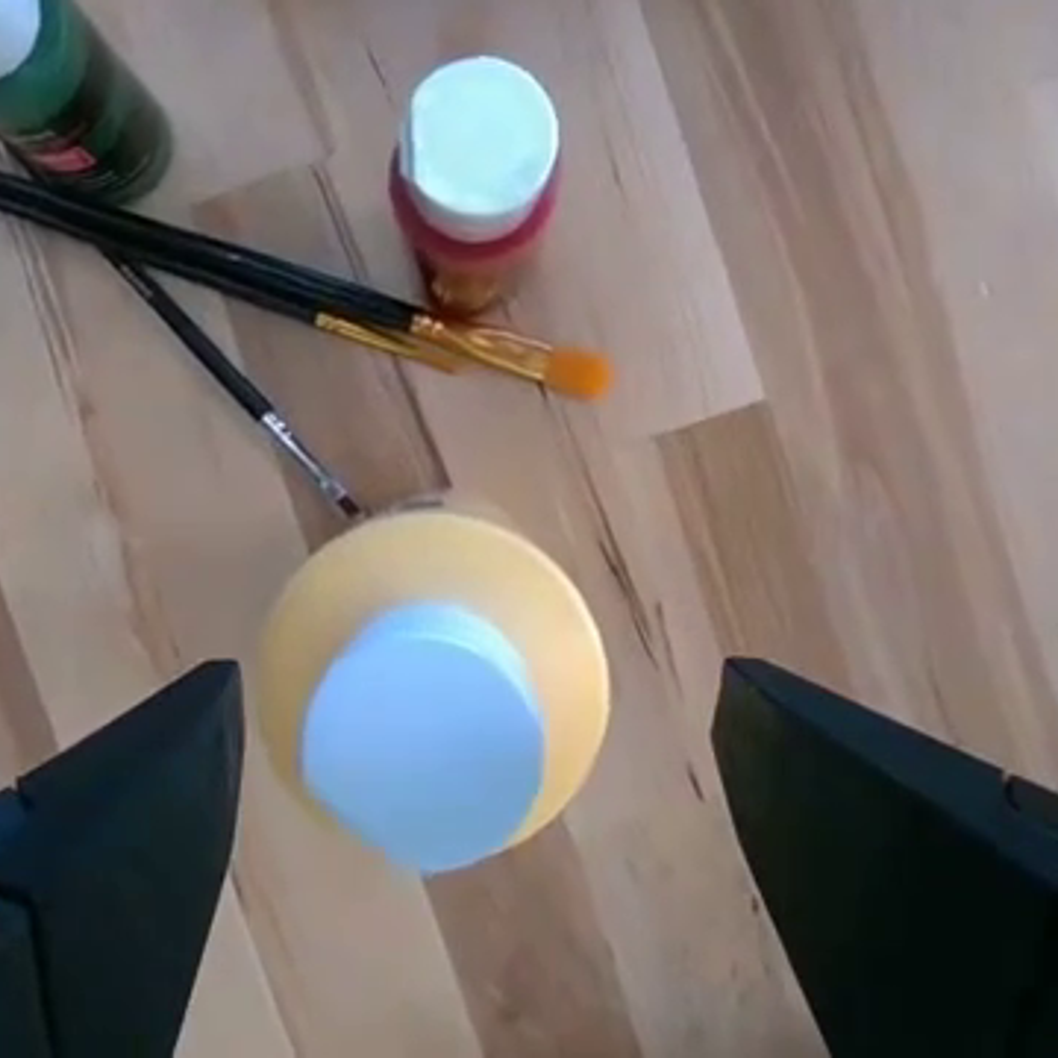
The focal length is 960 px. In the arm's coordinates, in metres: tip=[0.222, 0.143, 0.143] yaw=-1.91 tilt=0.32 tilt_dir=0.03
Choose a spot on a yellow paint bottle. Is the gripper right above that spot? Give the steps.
Yellow paint bottle: at (430, 692)
Where the gripper would land: (498, 694)
Gap right in the image ~ -0.008 m
Gap up in the image ~ 0.000 m
Image right, in the arm's axes = (cos(yaw), sin(yaw)) = (cos(-1.91), sin(-1.91)) = (-0.333, -0.943)
Image up, in the arm's axes = (-sin(yaw), cos(yaw)) = (0.943, -0.333)
Move = gap right * image right + gap up * image up = -0.008 * (-0.333, -0.943) + 0.000 * (0.943, -0.333) = (0.003, 0.008) m
New position = tip + move = (0.222, 0.143) + (0.003, 0.008) = (0.225, 0.151) m
Distance to move = sqrt(0.003**2 + 0.008**2) = 0.009 m
Lined up (within 0.02 m)? 0.009 < 0.02, so yes
